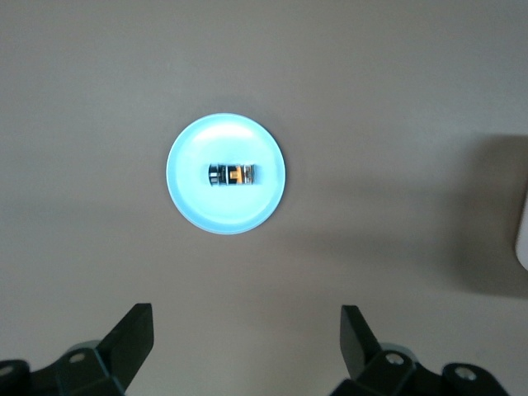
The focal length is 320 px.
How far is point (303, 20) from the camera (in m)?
0.467
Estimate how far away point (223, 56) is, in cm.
48.2
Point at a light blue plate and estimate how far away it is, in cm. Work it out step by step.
Location: (229, 139)
Endpoints: (226, 114), (226, 233)
Apparent size = 233 − 114 = 119 px
Actual size ≈ 18.7 cm
Distance from the camera = focal length × actual size / apparent size = 320 × 18.7 / 119 = 50.3 cm
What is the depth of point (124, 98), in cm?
50.0
